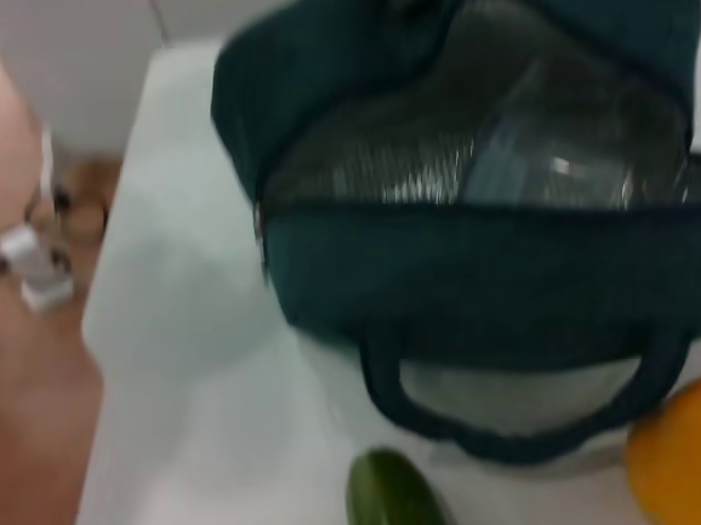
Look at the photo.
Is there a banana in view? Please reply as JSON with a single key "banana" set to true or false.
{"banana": false}
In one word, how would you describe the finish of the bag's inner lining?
Shiny
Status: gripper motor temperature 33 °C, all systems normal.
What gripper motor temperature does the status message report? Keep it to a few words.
33 °C
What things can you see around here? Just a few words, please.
Dark teal bag, green vegetable, orange item, white table
What distance separates the point @ column 688, row 468 from the camera?
Approx. 0.294 m
